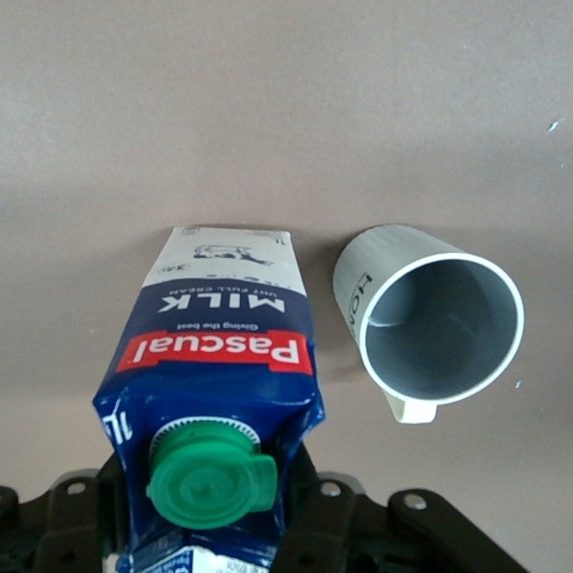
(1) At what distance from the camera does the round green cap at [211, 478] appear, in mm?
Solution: 124mm.
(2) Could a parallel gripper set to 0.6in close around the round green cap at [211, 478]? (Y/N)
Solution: N.
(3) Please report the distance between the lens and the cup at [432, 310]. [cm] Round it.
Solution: 31cm.
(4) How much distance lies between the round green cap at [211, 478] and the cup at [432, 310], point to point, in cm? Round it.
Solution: 24cm.
